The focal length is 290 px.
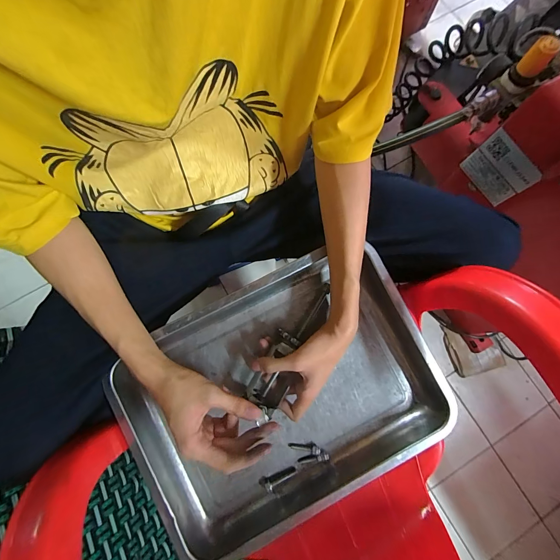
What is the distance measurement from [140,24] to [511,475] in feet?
3.753

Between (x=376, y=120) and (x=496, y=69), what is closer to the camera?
(x=376, y=120)

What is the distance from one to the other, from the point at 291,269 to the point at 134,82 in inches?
9.73

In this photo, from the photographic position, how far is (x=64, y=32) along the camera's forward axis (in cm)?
19.4

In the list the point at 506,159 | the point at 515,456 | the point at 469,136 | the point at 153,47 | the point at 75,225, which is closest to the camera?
the point at 153,47

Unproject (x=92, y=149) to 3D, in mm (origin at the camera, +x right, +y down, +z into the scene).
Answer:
(-196, -136, 302)

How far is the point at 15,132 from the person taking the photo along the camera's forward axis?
0.251 metres

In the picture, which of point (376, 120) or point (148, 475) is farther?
point (148, 475)

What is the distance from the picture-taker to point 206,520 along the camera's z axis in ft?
1.248

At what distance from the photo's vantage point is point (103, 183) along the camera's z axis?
36.9 centimetres

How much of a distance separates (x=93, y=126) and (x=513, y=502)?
3.817 ft

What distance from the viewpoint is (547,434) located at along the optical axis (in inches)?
31.18

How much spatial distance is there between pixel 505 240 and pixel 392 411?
0.887 feet

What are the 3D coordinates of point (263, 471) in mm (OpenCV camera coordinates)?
(-23, 266, 402)

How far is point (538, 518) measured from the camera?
74.7 cm

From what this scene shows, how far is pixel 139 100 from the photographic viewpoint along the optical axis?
241 millimetres

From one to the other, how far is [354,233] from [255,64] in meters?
0.202

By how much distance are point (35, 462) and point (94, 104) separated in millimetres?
344

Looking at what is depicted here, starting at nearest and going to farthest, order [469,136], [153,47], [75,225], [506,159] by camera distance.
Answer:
[153,47] → [75,225] → [506,159] → [469,136]

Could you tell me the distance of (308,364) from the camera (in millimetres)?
342

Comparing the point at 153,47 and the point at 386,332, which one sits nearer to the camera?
the point at 153,47

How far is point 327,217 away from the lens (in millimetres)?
366

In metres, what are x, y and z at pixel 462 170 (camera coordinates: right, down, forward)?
(0.344, -0.206, 0.547)
